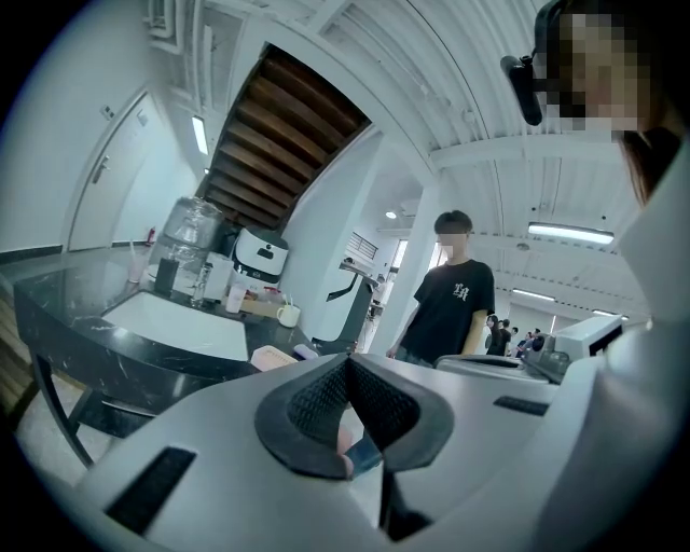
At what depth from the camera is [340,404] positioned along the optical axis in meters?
0.08

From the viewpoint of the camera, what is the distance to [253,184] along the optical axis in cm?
186.2

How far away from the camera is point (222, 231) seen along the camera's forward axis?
154.2 centimetres

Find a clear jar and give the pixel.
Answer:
(192, 233)

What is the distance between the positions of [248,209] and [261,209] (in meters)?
0.20

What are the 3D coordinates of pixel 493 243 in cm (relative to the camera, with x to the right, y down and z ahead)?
(266.5, -55.7, 234.9)

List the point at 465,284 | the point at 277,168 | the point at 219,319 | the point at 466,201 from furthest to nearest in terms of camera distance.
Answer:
1. the point at 466,201
2. the point at 277,168
3. the point at 465,284
4. the point at 219,319

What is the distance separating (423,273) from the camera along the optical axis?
5.364 feet

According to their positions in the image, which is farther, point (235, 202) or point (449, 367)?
point (235, 202)

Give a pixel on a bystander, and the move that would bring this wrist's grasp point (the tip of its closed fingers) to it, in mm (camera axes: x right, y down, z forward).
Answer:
[456,298], offset (558, 73, 633)

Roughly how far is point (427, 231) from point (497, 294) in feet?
14.38

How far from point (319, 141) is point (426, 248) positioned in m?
1.71

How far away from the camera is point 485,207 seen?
1898 millimetres

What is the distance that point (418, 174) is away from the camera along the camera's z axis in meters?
1.64

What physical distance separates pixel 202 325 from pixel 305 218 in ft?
5.97

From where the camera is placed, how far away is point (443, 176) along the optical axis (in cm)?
167.6

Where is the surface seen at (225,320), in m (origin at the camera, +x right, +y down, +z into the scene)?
(-0.493, 0.192, 0.560)

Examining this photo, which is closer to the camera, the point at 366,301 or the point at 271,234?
the point at 271,234

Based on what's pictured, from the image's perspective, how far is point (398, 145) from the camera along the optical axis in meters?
1.37
